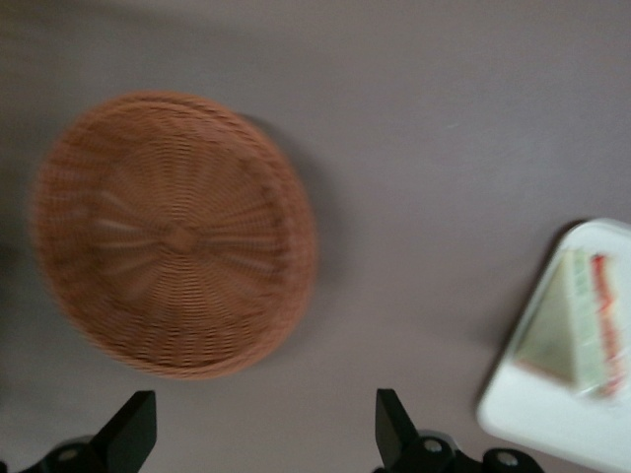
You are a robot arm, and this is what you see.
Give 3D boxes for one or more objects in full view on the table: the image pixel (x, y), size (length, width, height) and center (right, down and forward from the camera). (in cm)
- brown wicker basket: [170, 230], [28.3, 28.2, 5.8], [-14.1, 0.6, 40.5] cm

